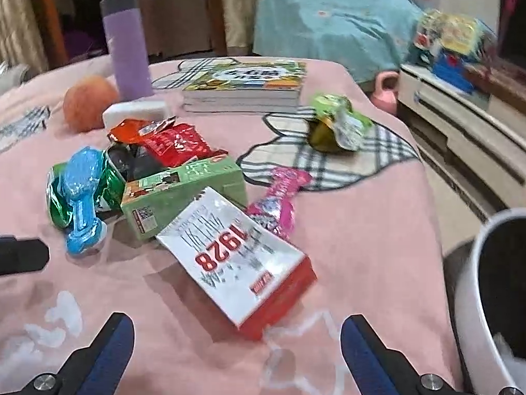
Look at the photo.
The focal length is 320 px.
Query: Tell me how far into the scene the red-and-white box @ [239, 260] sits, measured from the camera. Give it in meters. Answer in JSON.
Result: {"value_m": 0.164}
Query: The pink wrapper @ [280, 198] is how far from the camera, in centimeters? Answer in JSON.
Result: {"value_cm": 23.7}
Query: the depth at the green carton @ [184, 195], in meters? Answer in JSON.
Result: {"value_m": 0.209}
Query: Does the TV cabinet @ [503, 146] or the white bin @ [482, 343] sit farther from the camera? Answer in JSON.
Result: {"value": "TV cabinet"}
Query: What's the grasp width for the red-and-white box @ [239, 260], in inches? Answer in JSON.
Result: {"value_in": 1.8}
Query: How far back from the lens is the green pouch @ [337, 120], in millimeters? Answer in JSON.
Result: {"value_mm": 288}
